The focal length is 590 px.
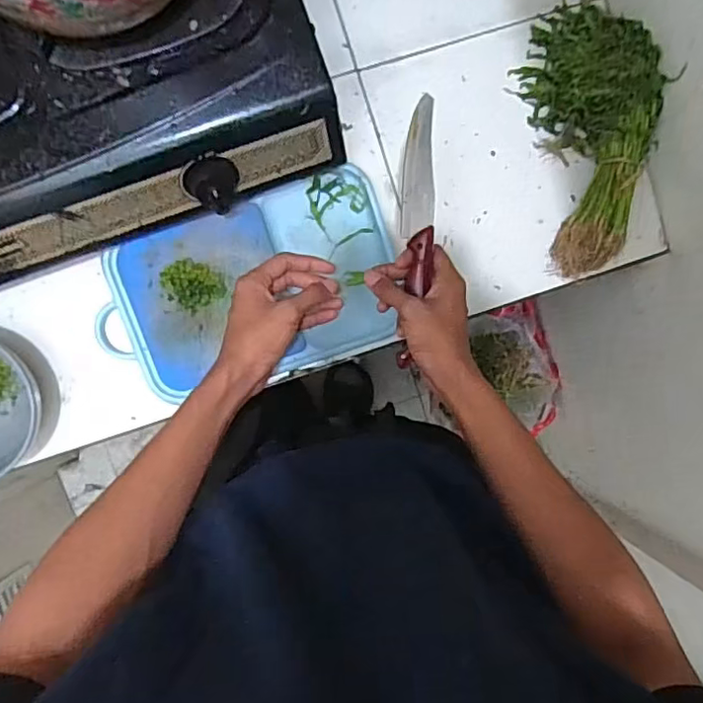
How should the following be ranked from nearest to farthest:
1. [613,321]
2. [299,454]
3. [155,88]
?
1. [299,454]
2. [155,88]
3. [613,321]

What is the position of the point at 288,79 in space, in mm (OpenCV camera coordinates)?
(-56, -247, 569)

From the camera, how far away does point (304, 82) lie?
56.9cm

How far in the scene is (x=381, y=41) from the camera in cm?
67.8

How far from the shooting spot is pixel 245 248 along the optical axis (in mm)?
669

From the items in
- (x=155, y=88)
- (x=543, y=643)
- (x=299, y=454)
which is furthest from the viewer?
(x=155, y=88)

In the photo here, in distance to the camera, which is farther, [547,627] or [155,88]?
[155,88]

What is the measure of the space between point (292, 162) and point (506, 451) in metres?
0.36

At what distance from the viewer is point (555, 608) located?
0.35 m

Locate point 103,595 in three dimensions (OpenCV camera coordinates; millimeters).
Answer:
(-160, 158, 378)

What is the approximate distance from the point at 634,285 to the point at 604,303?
0.277 ft

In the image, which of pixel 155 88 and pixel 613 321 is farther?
pixel 613 321

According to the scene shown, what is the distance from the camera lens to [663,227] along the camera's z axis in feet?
2.29

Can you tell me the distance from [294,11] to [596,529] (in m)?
0.52

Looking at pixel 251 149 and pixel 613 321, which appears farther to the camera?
pixel 613 321

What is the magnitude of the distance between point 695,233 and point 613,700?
545 mm

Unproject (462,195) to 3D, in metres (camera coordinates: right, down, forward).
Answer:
(0.130, -0.178, 0.696)

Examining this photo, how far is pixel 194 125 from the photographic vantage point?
572mm

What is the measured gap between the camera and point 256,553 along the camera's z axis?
36.6 centimetres

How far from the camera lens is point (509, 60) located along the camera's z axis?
2.264 ft

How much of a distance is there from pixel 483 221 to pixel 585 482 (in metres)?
0.71

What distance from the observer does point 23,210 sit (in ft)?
1.89

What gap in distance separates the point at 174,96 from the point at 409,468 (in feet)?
1.31
